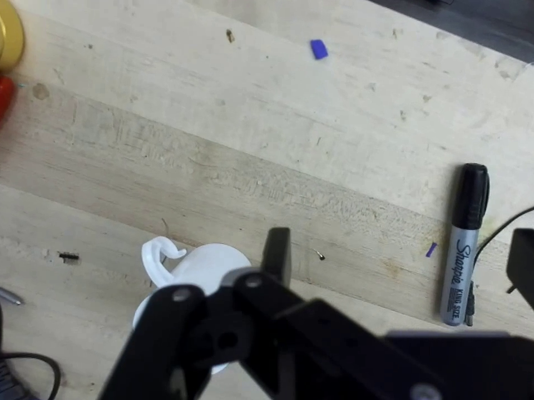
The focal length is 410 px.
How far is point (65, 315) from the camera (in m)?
0.372
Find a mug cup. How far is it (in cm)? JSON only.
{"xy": [208, 267], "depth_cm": 30.1}
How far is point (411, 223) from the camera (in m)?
0.343
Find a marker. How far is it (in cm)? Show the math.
Pixel: (461, 250)
Endpoints: (449, 242), (476, 247)
Apparent size = sqrt((476 - 449)^2 + (247 - 242)^2) = 27 px
Actual size: about 2.1 cm
Distance = focal length * actual size / apparent size = 410 * 2.1 / 27 = 31.9 cm
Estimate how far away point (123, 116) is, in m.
0.320
